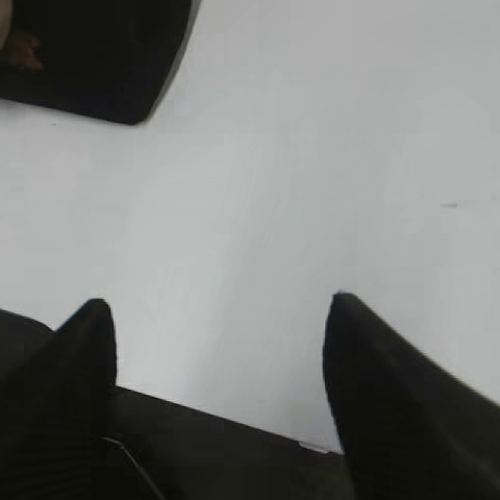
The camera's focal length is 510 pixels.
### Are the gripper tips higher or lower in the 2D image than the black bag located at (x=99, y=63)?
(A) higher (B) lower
B

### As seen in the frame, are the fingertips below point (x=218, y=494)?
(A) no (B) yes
A

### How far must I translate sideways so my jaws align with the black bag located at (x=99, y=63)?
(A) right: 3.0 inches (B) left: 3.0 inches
B

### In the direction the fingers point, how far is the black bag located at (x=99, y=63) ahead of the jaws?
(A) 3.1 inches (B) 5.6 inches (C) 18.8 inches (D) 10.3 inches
D

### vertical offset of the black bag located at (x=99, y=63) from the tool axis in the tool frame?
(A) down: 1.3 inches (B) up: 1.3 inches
B

